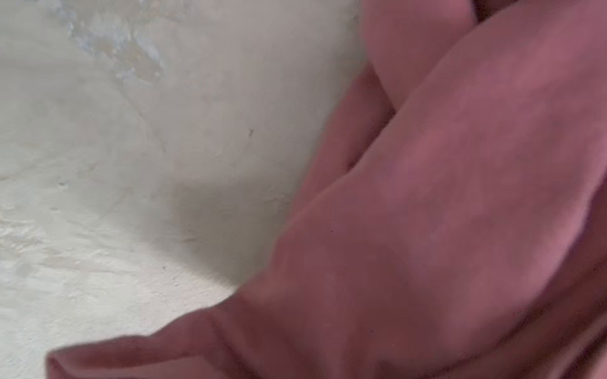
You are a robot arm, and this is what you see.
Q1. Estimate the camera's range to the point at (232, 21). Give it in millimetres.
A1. 164 mm

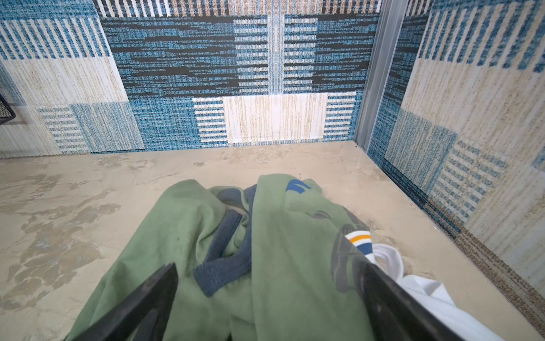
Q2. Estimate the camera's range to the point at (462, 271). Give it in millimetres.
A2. 218 mm

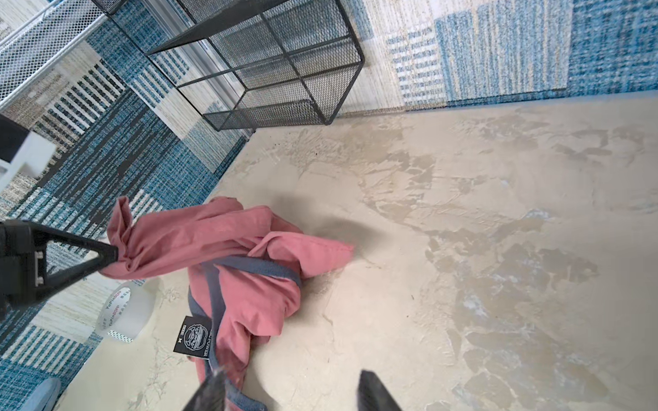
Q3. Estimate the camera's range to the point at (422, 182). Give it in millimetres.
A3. 386 mm

